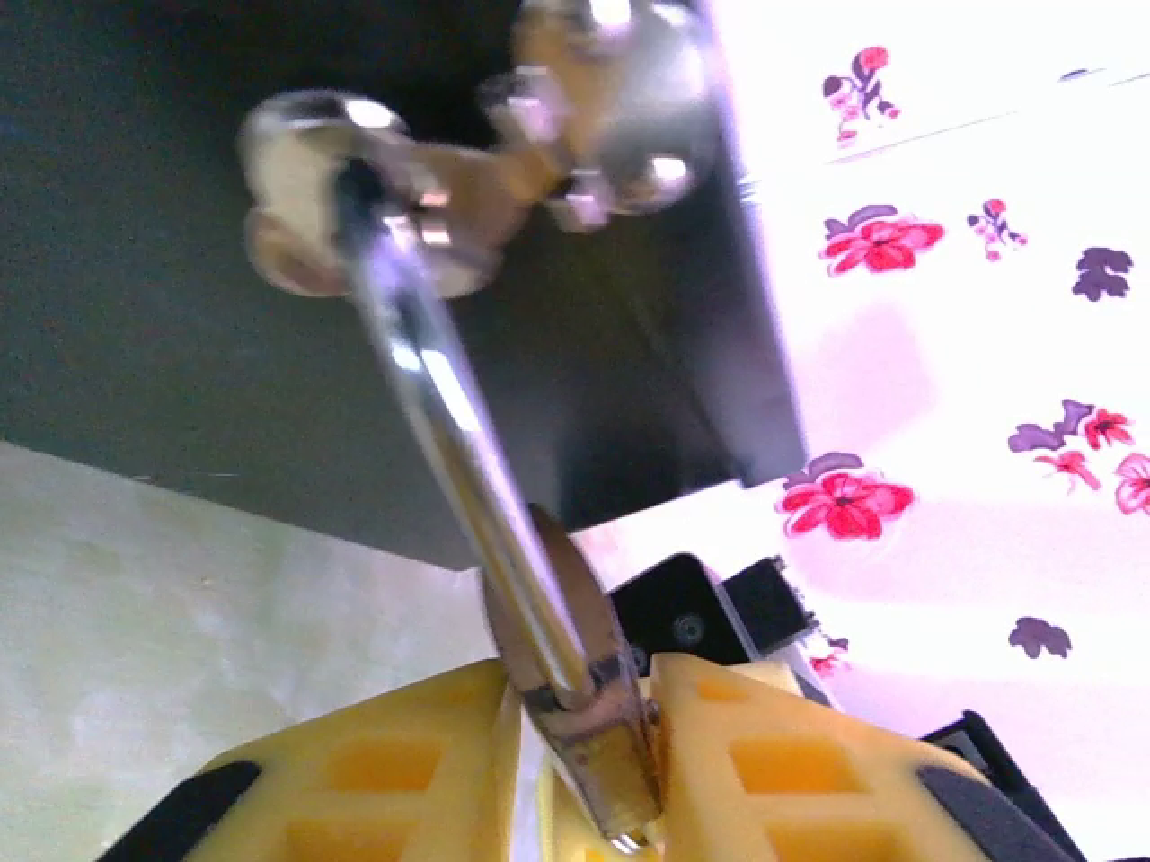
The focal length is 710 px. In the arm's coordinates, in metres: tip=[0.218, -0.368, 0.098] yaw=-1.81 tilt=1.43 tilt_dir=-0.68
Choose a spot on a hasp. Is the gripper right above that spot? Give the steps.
Hasp: pixel (362, 182)
Spot straight below the gripper: (113, 689)
Error right in the image ~ -0.064 m, after correcting for the viewing angle (in raw pixels, the point is right of the landing spot)
Error up in the image ~ 0.015 m
Image right, in the arm's axes = (cos(yaw), sin(yaw)) = (cos(-1.81), sin(-1.81)) = (-0.237, -0.972)
Image up, in the arm's axes = (-sin(yaw), cos(yaw)) = (0.972, -0.237)
Move = error right * image right + error up * image up = -0.064 * (-0.237, -0.972) + 0.015 * (0.972, -0.237) = (0.030, 0.059) m
Goal = tip + move = (0.218, -0.368) + (0.030, 0.059) = (0.248, -0.309) m
Length of the move = sqrt(0.030**2 + 0.059**2) = 0.066 m
Lined up (within 0.02 m)? 0.066 >= 0.02, so no
